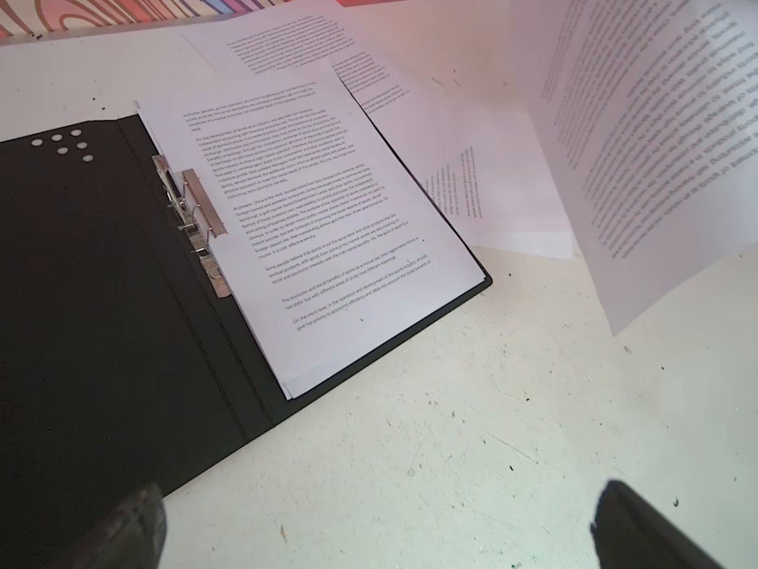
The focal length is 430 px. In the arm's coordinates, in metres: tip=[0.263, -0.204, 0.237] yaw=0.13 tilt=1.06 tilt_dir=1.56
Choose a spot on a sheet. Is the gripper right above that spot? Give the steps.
Sheet: pixel (340, 255)
Where the gripper would land: (290, 554)
Offset right in the picture ≈ 0.025 m
Offset up in the picture ≈ 0.215 m
Picture right, in the arm's axes = (cos(yaw), sin(yaw)) = (cos(0.13), sin(0.13)) = (0.992, 0.130)
Picture up, in the arm's axes = (-sin(yaw), cos(yaw)) = (-0.130, 0.992)
Move = offset right × picture right + offset up × picture up = 0.025 × (0.992, 0.130) + 0.215 × (-0.130, 0.992) = (-0.003, 0.217) m
New position = tip + move = (0.263, -0.204) + (-0.003, 0.217) = (0.260, 0.013) m
Length of the move = √((-0.003)² + 0.217²) = 0.217 m
Lined up (within 0.02 m)? 0.217 ≥ 0.02, so no
